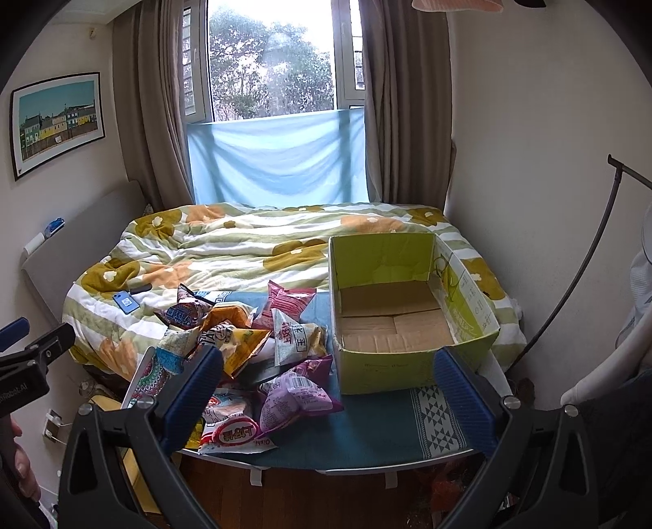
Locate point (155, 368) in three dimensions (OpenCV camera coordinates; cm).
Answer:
(-34.7, 18.5, 39.9)

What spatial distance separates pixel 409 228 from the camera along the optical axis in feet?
3.593

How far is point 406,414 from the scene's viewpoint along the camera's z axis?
1.054 feet

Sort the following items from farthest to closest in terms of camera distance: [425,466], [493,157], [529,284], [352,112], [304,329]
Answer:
1. [352,112]
2. [493,157]
3. [529,284]
4. [304,329]
5. [425,466]

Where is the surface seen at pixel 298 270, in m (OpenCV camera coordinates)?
(-0.096, -0.026, 0.879)

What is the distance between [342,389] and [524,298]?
852 millimetres

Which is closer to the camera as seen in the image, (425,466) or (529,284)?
(425,466)

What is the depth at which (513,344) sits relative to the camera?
0.594 m

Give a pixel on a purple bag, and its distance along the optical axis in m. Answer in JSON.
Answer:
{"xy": [297, 390], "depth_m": 0.294}

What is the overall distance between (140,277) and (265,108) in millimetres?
1235

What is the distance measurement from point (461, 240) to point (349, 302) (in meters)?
0.782

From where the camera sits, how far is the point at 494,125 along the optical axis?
2.510 feet

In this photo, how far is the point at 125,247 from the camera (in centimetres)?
90.1

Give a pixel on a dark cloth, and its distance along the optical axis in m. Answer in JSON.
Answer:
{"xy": [366, 430], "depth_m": 0.310}

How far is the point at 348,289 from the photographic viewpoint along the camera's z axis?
54.9cm

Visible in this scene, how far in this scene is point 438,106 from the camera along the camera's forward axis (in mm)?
1081

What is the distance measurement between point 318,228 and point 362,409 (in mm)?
896

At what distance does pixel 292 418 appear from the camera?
0.950 ft

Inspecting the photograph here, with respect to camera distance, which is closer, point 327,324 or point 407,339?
point 407,339
